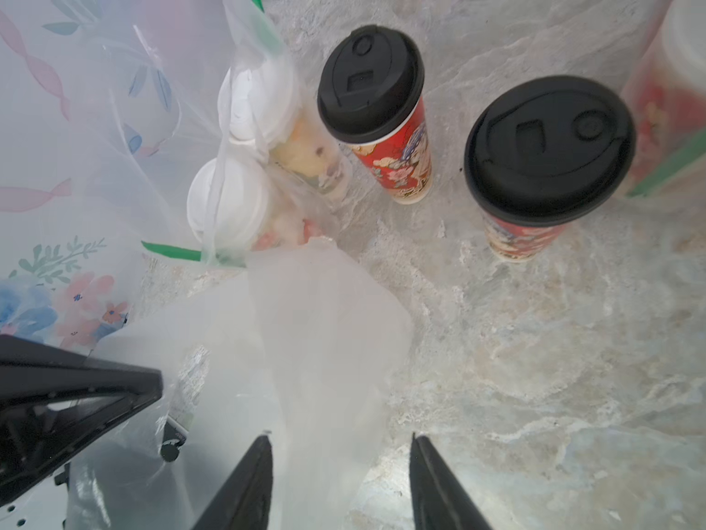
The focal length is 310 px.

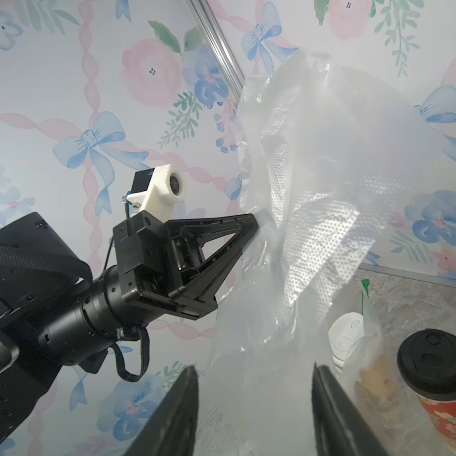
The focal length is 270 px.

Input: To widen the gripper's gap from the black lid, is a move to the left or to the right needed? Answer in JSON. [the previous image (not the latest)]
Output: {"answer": "left"}
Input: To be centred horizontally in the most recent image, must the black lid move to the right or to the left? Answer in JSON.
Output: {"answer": "left"}
